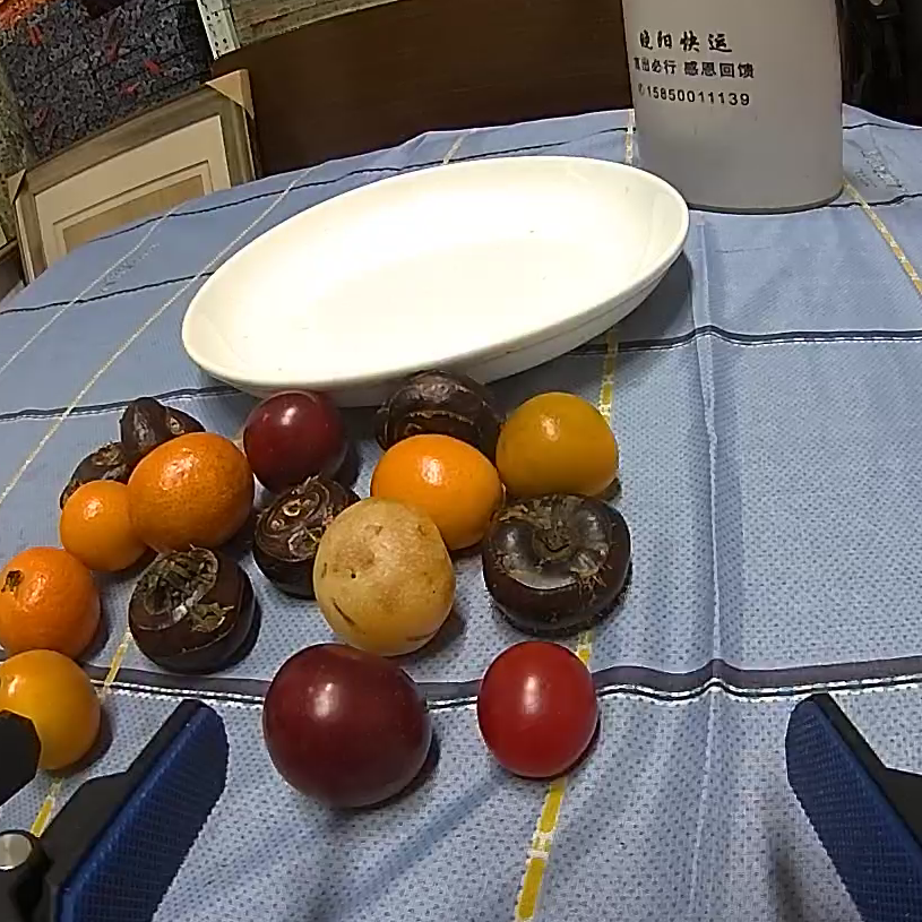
Input: The dark red round fruit located at column 345, row 724 and the white oval ceramic plate located at column 483, row 269: distance (centimeters)?
Output: 27.1 centimetres
Input: Let me know whether the dark red tomato located at column 540, row 714 exceeds 5 centimetres in width.
Output: no
